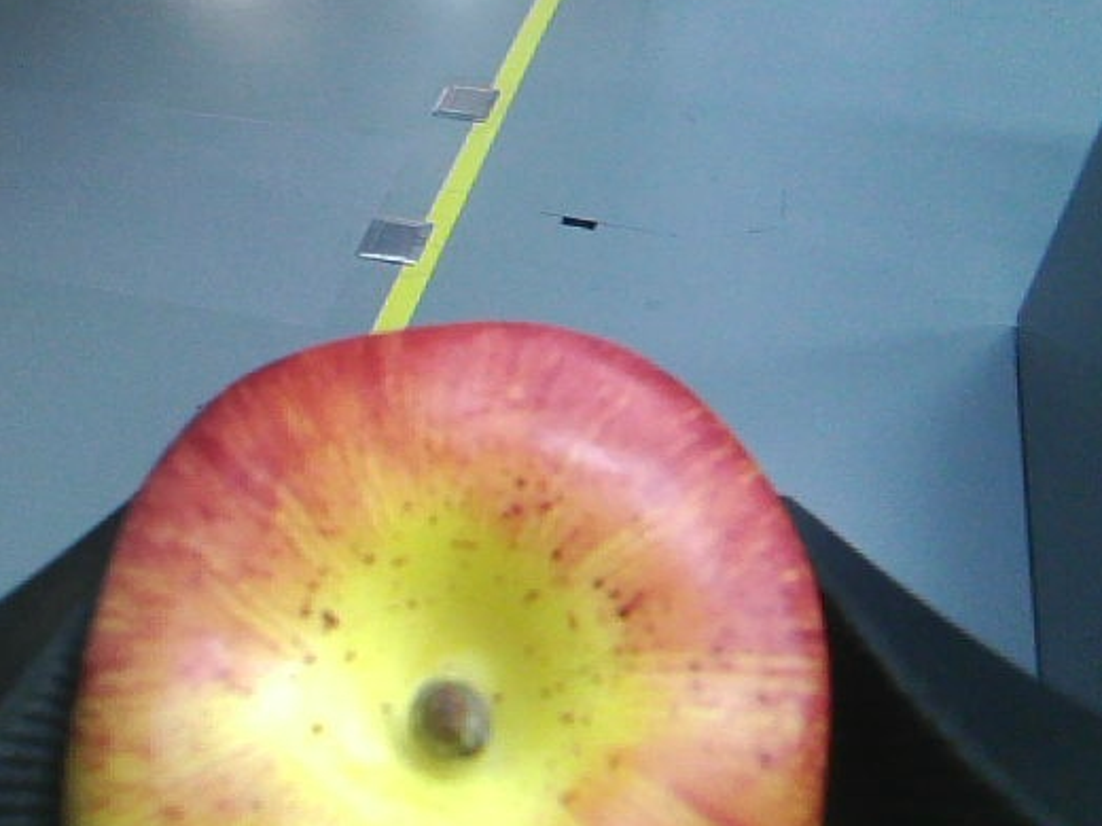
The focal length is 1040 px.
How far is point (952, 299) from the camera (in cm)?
170.8
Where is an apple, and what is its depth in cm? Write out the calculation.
Pixel: (456, 583)
Opposite edges: (104, 584), (814, 584)
Apparent span = 814 − 104 = 710 px
Physical span ≈ 6.2 cm
Distance = focal length × physical span ÷ apparent span = 1040 × 6.2 ÷ 710 = 9.1 cm
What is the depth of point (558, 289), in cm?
178.7
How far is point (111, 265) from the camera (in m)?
1.913
